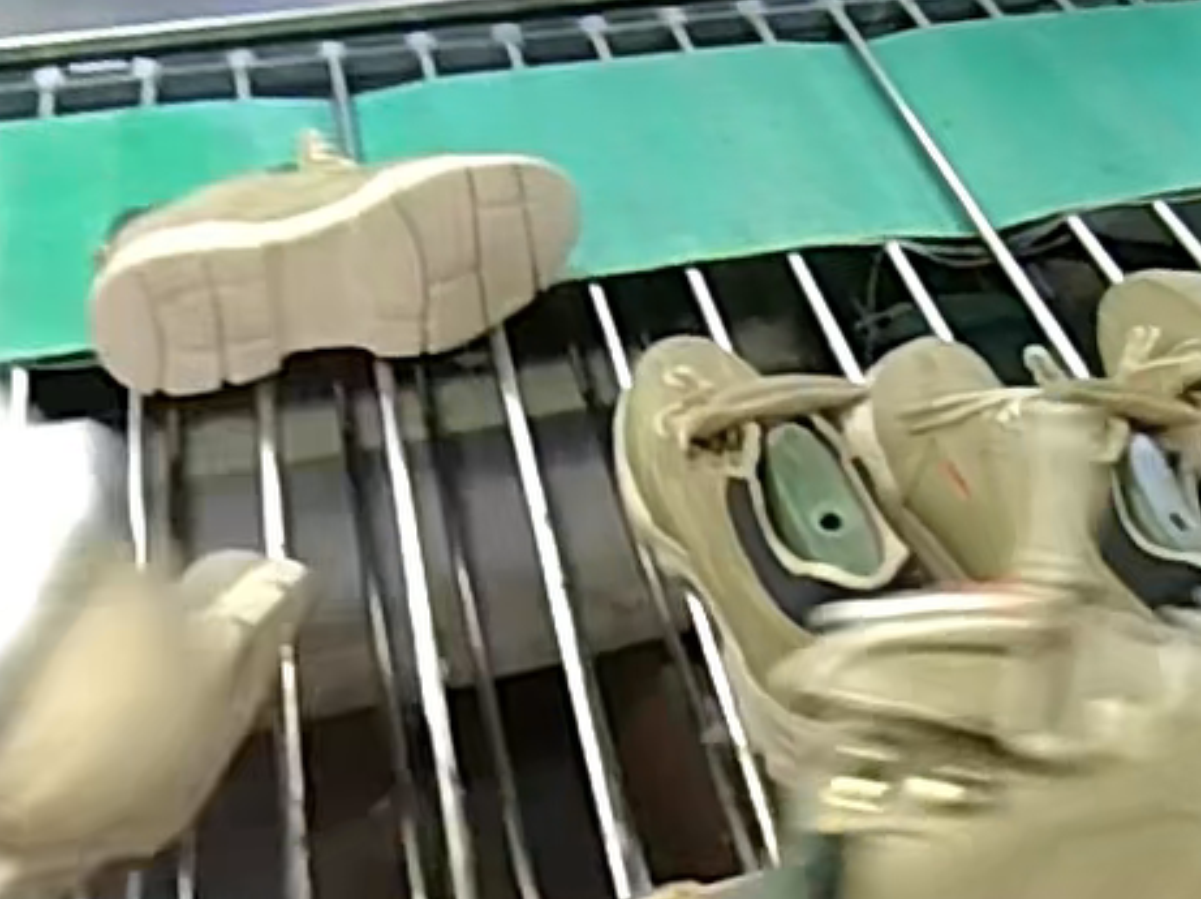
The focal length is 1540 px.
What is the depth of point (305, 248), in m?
0.92
